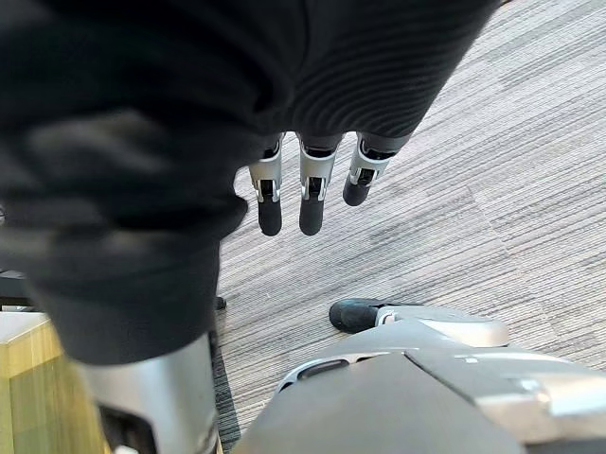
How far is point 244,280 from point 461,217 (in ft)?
1.460

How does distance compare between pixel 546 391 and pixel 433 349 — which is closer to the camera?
pixel 546 391

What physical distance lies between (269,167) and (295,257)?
0.478 m

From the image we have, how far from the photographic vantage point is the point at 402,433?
75mm

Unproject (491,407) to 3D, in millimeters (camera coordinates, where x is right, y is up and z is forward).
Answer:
(50, -44, 73)

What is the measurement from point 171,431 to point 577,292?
58.2 cm

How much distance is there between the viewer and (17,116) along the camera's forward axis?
0.116 feet

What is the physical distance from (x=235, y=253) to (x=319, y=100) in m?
0.607

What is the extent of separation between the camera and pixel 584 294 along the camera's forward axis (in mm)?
421

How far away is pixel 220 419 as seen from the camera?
58.8 centimetres

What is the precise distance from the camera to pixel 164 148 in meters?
0.044

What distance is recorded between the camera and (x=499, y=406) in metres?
0.070

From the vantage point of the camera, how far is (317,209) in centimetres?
16.5

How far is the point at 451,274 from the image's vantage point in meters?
0.491

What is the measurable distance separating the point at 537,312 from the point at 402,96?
1.730ft

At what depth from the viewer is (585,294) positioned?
0.421 metres

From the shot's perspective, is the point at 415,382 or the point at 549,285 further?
the point at 549,285

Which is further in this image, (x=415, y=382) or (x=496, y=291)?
(x=496, y=291)

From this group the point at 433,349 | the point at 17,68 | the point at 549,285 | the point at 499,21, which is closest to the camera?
the point at 17,68

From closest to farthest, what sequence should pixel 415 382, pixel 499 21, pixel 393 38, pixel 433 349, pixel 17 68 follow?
pixel 17 68
pixel 393 38
pixel 415 382
pixel 433 349
pixel 499 21

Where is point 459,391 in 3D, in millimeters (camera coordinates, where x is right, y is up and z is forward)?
(50, -47, 87)

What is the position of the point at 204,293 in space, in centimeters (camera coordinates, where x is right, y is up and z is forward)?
(-1.9, -1.2, 6.0)

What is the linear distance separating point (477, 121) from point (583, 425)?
0.600m
